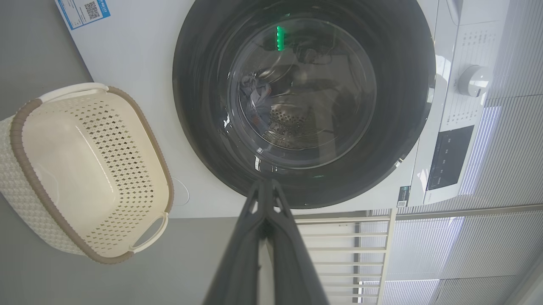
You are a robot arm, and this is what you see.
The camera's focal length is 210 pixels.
[request] What's the camera's distance to the spot at (357, 217)? I need it in centimetres.
[reply] 172.2 centimeters
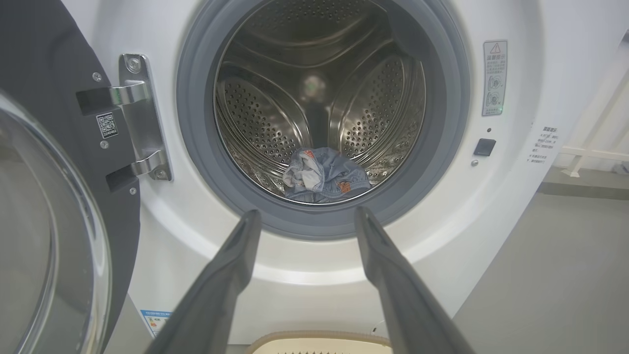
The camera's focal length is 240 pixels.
[request] What's the camera's distance to the spot at (515, 281)? I need it in centimetres.
[reply] 71.9 centimeters
